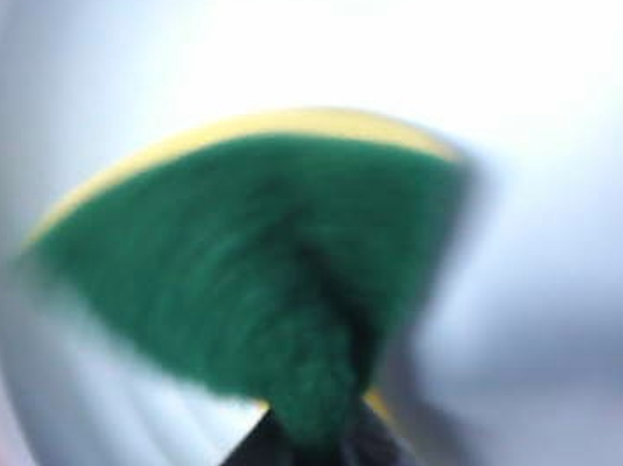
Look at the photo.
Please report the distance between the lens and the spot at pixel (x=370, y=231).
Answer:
18.5 cm
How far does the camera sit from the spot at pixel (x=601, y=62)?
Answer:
15.6 cm
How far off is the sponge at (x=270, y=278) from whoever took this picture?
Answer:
19.1 cm
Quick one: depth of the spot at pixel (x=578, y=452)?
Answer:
18.2 cm
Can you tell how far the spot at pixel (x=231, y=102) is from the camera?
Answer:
18.7 cm
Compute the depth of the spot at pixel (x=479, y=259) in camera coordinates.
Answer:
17.8 cm
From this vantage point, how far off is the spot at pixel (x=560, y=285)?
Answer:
17.3 cm
